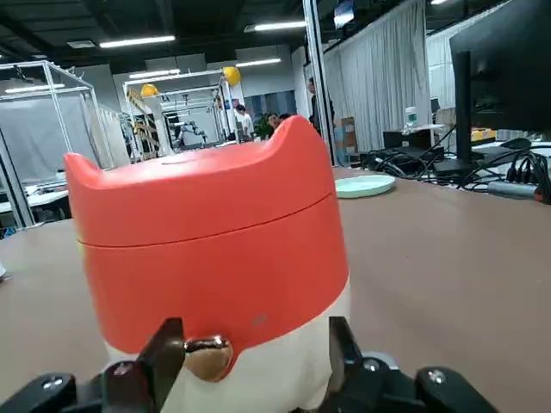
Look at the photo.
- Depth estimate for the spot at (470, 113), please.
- The depth is 0.982 meters.
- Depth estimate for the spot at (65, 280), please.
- The depth is 0.581 meters.
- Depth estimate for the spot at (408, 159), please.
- The depth is 1.001 meters.
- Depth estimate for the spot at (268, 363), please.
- The depth is 0.183 meters.
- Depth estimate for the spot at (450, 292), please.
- The depth is 0.343 meters.
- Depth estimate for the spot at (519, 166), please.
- The depth is 0.643 meters.
